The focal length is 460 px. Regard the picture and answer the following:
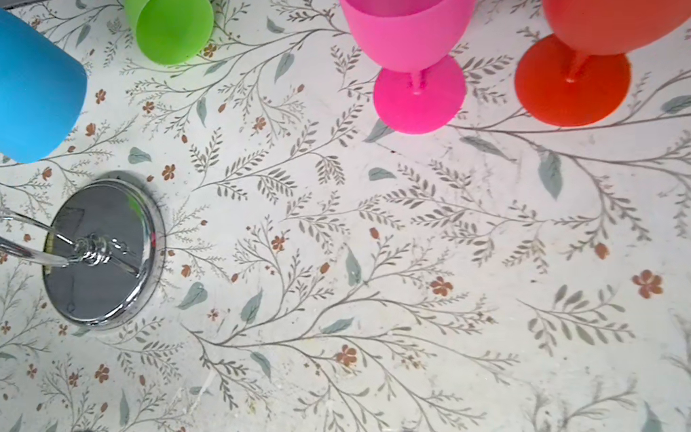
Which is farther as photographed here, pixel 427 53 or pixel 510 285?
pixel 510 285

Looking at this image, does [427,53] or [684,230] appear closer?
[427,53]

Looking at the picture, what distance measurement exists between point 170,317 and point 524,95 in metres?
0.356

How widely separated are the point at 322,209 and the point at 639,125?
237mm

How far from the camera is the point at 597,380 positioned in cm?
35.7

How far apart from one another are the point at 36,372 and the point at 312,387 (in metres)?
0.300

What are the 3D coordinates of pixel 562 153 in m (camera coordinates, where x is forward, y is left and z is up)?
(0.390, -0.156, 0.045)

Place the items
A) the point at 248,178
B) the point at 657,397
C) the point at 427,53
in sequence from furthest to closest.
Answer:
the point at 248,178 → the point at 657,397 → the point at 427,53

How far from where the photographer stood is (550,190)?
1.264ft

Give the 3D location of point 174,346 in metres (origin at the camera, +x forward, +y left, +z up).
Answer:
(0.411, 0.163, -0.116)

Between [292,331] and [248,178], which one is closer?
[292,331]

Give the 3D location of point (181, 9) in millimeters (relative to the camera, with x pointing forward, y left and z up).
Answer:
(448, 173, 204)

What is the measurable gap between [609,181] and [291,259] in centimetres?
24.3

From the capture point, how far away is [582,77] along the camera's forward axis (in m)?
0.395

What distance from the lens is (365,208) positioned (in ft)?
1.335

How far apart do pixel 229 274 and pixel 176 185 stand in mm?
108

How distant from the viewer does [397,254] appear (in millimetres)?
395

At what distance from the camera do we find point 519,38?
0.413 metres

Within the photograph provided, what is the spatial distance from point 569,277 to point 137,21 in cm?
41.4

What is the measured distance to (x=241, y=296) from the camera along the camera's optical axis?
41.0 centimetres

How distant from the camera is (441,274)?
0.386m

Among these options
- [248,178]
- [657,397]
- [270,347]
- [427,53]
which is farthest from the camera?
[248,178]

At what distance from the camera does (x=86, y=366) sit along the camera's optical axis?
423mm
